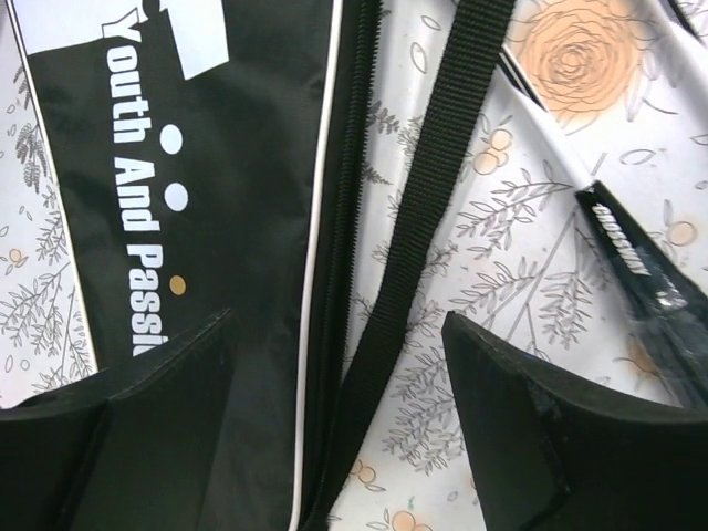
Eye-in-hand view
Q: Estimate the straight-line distance from the gripper tips to the glossy black shuttlecock tube.
A: 109 mm
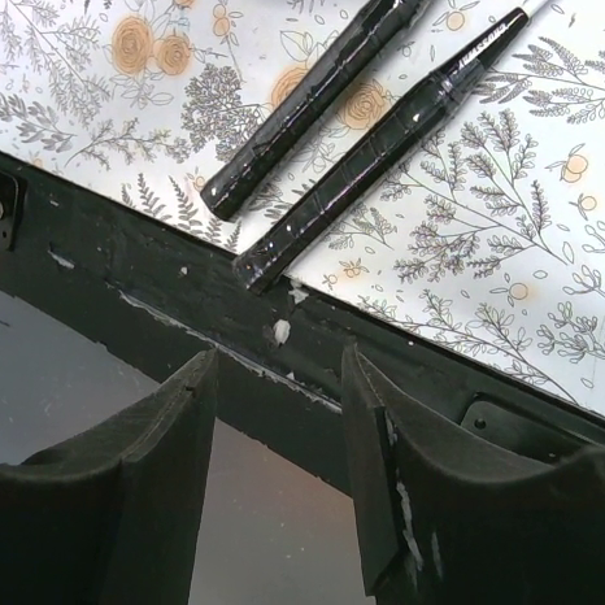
Q: Estimate the straight-line distance from the gripper tips to the slim glossy black racket handle near (436, 98).
A: 182 mm
